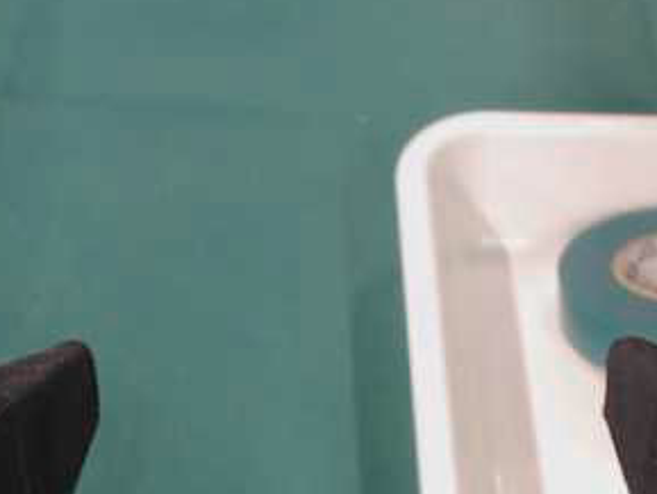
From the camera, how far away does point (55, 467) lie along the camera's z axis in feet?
0.470

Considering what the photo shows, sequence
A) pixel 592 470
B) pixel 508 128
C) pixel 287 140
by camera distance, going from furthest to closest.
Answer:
pixel 287 140 → pixel 508 128 → pixel 592 470

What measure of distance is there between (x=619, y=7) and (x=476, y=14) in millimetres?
57

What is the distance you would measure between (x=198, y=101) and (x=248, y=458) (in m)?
0.155

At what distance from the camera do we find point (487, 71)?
1.791ft

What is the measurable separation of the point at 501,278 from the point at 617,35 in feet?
0.470

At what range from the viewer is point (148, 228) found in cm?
47.9

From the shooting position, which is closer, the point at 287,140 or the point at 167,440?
the point at 167,440

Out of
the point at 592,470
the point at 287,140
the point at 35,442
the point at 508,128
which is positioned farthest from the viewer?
the point at 287,140

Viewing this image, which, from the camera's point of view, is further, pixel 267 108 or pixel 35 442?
pixel 267 108

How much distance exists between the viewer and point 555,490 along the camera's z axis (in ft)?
1.361

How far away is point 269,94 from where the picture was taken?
52.9cm

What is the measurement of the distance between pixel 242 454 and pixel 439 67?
190 millimetres

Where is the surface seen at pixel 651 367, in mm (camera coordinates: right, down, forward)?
(30, 11, 136)

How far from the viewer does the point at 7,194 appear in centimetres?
48.6

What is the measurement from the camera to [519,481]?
1.364ft

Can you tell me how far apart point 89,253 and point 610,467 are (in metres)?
0.175

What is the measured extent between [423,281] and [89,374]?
10.50 inches

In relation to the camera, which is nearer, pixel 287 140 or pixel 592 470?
pixel 592 470

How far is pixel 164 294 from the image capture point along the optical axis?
460 millimetres

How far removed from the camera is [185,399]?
432 mm

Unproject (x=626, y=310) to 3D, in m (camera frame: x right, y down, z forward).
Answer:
(0.087, 0.019, 0.430)

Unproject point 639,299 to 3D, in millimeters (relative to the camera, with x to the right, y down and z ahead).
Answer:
(92, 15, 433)
